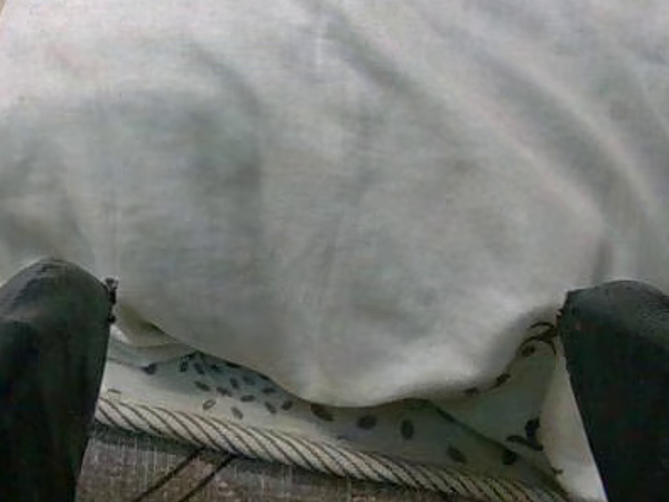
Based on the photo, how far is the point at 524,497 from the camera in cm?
25.7

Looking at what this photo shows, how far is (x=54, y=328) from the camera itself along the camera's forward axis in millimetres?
74

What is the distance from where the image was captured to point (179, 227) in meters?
0.20

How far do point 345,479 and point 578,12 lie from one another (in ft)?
0.55

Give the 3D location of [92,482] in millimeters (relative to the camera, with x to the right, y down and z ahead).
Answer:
(-78, 75, 216)

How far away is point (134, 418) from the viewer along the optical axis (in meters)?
0.21

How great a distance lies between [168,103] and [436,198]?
78mm

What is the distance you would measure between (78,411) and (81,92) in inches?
5.11

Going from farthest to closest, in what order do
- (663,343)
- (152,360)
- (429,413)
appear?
(429,413), (152,360), (663,343)

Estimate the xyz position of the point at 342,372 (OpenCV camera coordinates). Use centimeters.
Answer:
(0.2, 3.8, 21.6)

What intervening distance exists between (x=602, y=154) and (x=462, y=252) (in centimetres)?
4.9

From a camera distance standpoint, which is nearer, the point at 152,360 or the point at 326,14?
the point at 326,14

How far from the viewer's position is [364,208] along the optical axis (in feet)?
0.63

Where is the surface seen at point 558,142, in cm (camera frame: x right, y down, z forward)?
(6.2, -3.0, 19.6)

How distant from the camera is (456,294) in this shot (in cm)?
19.7

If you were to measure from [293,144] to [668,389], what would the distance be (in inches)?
5.05

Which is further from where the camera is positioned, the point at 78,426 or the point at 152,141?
the point at 152,141

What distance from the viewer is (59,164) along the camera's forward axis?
0.633 ft

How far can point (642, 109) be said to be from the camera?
0.20 meters

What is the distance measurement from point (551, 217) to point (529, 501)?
0.12m

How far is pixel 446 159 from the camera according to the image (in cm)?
19.0

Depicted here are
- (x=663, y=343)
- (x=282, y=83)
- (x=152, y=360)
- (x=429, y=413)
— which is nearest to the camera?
(x=663, y=343)

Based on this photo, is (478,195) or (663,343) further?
(478,195)
